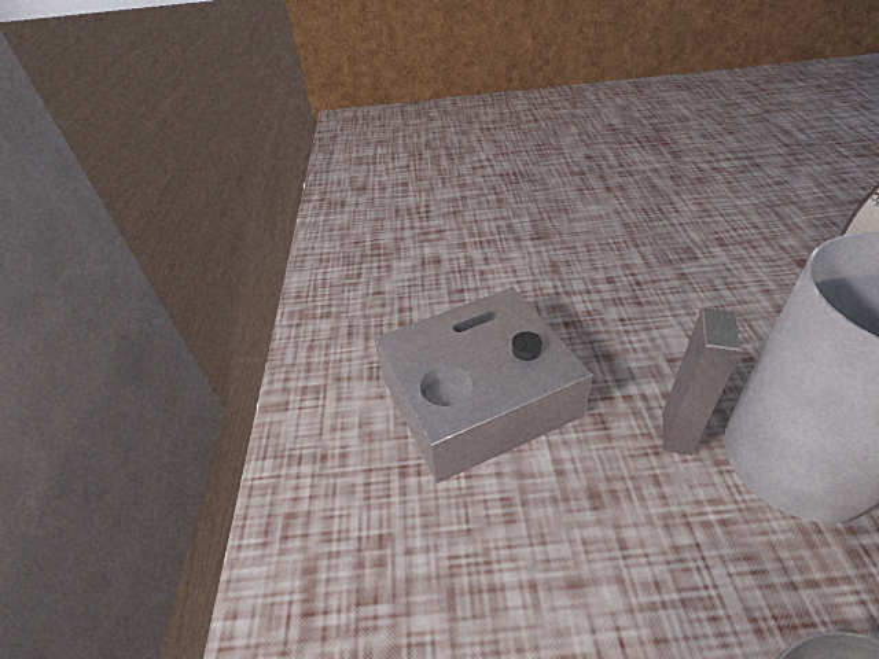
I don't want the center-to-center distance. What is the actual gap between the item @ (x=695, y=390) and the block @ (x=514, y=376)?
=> 4.6 cm
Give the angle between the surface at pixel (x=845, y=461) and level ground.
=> 89°
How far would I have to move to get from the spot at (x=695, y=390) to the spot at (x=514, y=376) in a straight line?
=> 9.5 cm
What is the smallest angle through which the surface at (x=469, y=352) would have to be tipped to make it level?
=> 0°
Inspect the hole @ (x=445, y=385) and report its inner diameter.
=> 3.0 cm
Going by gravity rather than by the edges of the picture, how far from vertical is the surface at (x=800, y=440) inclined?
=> 1°
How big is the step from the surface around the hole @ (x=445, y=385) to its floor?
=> 1.3 cm
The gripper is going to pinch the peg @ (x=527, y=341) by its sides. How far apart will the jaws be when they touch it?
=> 1.8 cm
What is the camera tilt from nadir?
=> 46°
